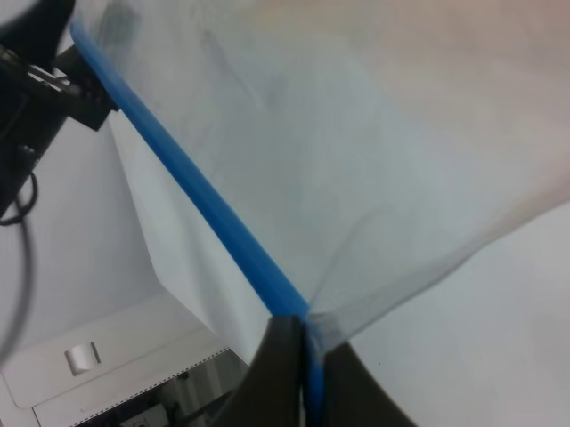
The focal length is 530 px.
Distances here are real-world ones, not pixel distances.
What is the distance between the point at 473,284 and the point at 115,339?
0.967m

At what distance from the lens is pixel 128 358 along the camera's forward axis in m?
1.106

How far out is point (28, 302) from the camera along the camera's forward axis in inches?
31.58

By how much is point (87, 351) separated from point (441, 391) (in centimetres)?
93.5

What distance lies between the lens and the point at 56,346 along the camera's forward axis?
101.6cm

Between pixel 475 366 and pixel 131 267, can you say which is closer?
pixel 475 366

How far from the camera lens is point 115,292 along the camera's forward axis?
0.868m

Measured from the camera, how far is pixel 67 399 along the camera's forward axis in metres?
1.072

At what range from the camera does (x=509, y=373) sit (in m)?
0.215

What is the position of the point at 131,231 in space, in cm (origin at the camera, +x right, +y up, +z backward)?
(-22.9, -2.2, -81.4)

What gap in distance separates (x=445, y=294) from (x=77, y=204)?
626 millimetres

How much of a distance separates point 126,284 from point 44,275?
12.6 cm

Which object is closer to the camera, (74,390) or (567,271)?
(567,271)

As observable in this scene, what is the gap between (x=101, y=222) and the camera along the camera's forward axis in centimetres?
78.2

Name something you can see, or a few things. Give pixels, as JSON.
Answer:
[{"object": "bag", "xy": [285, 116]}]

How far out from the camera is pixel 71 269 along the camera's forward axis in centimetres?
80.1

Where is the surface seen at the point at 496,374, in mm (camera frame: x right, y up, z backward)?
(87, -65, -222)

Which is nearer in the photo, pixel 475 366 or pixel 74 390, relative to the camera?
pixel 475 366
